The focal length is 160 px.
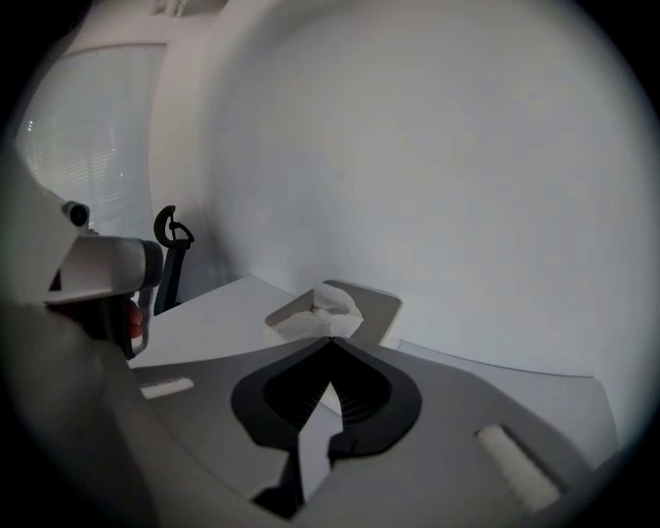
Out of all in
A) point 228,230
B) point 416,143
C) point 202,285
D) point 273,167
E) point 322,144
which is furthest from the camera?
point 202,285

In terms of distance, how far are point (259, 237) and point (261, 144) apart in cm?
25.6

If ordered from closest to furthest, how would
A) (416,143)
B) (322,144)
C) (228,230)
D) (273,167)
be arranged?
1. (416,143)
2. (322,144)
3. (273,167)
4. (228,230)

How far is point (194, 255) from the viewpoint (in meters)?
0.807

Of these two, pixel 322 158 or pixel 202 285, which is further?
pixel 202 285

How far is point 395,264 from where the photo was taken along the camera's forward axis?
24.2 cm

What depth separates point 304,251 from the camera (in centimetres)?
34.7

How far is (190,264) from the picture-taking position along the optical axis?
801 mm

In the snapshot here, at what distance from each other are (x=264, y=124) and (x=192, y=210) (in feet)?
2.663

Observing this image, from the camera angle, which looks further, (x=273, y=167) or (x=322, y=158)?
(x=273, y=167)

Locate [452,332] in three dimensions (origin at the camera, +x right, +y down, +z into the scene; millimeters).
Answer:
(218, 128, 224)

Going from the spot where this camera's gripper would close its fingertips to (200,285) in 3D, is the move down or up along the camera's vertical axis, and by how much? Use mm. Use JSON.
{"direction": "down", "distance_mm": 104}

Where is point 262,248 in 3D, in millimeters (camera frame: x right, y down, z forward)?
(-206, -41, 445)

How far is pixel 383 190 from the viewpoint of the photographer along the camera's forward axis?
0.218 metres

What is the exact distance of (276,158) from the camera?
0.309 m

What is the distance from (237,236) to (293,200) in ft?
1.115

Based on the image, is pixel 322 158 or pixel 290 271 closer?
pixel 322 158

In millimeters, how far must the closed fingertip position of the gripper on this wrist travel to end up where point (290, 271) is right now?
312

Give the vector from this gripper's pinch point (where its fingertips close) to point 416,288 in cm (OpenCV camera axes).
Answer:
(14.6, -1.0, 12.7)

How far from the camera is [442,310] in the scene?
8.61 inches

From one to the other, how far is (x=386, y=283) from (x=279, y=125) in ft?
1.328

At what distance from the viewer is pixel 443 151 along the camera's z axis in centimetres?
15.1

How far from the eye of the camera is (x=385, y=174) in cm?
20.8

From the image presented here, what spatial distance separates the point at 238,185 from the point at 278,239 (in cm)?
25.1

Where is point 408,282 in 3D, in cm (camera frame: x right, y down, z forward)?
(12.7, 3.3, 23.7)

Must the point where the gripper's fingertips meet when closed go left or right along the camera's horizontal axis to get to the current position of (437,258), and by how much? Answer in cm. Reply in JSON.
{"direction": "right", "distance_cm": 16.5}

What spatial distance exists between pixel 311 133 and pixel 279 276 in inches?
14.32
